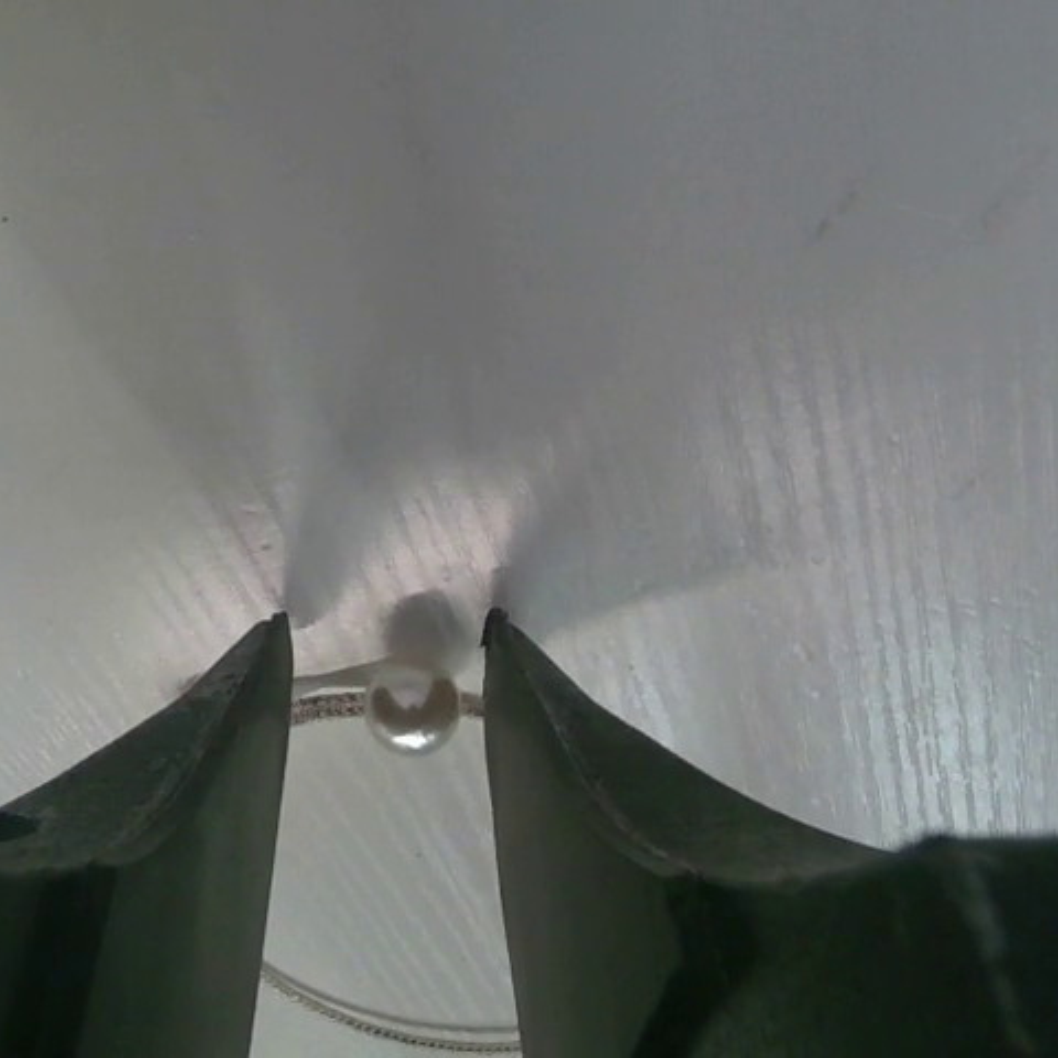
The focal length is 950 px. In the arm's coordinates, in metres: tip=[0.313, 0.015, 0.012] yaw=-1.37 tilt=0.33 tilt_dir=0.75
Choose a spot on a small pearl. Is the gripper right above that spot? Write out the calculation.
Small pearl: pixel (411, 710)
Spot straight below the gripper: (388, 626)
Gap right in the picture ≈ 0.004 m
Gap up in the picture ≈ -0.016 m
Picture right, in the arm's axes = (cos(yaw), sin(yaw)) = (cos(-1.37), sin(-1.37)) = (0.199, -0.980)
Picture up, in the arm's axes = (-sin(yaw), cos(yaw)) = (0.980, 0.199)
Move = gap right · picture right + gap up · picture up = 0.004 · (0.199, -0.980) + (-0.016) · (0.980, 0.199) = (-0.015, -0.007) m
Goal = tip + move = (0.313, 0.015) + (-0.015, -0.007) = (0.298, 0.008) m
Length of the move = √((-0.015)² + (-0.007)²) = 0.017 m
Lined up (within 0.02 m)? 0.017 < 0.02, so yes
